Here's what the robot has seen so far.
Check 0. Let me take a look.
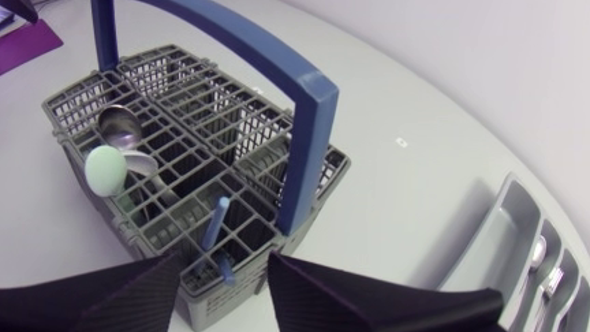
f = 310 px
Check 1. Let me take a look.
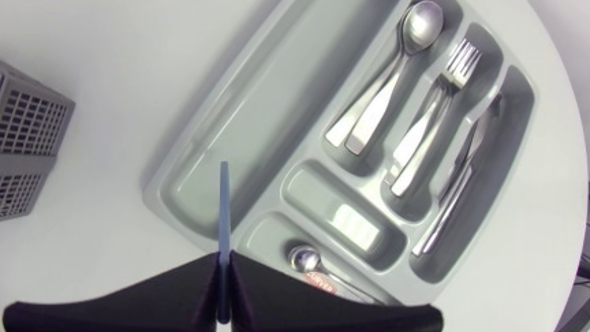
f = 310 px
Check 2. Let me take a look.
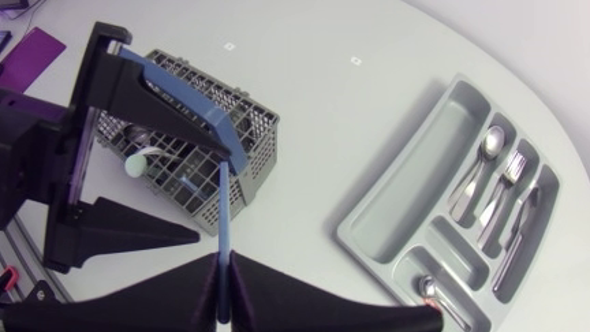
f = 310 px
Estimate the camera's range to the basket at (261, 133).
It's roughly 13 inches from the lens.
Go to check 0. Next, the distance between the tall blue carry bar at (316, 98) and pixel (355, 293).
It comes to 3 inches.
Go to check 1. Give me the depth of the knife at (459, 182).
Depth: 12 inches.
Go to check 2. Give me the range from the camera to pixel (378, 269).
Approximately 14 inches.
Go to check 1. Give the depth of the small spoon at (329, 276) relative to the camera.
It's 12 inches away.
